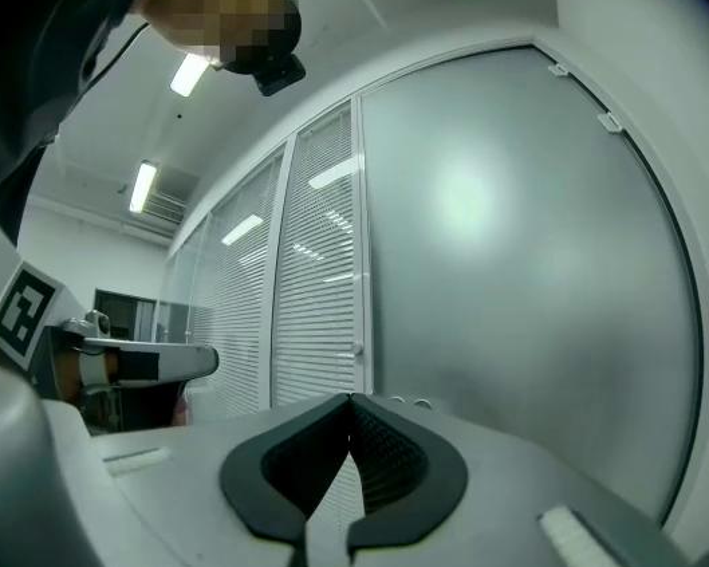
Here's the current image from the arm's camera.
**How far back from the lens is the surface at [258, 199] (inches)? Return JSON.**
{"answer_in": 43}

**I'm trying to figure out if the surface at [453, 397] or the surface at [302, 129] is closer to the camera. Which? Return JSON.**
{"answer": "surface at [453, 397]"}

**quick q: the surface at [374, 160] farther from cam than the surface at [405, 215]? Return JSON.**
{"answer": true}

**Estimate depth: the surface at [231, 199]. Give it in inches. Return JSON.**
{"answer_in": 54}

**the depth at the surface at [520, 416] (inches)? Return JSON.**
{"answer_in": 12}

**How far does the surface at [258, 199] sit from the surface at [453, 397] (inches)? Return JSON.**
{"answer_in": 52}

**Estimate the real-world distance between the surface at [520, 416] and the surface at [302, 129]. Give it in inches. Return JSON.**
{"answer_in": 61}

